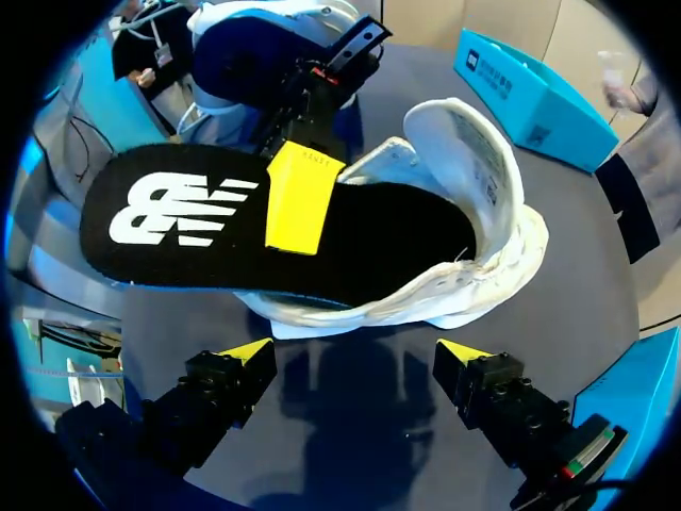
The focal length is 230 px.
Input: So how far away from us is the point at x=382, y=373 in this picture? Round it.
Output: approx. 18 cm
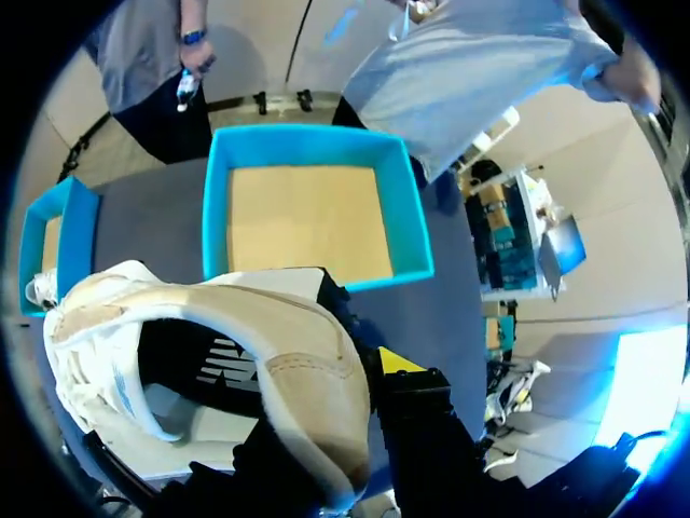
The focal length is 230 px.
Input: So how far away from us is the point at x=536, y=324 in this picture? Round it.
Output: approx. 151 cm
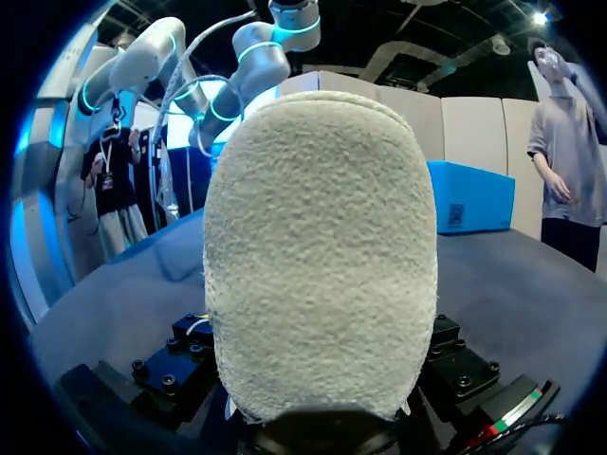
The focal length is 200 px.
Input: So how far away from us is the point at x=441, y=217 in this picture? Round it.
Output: approx. 33 cm
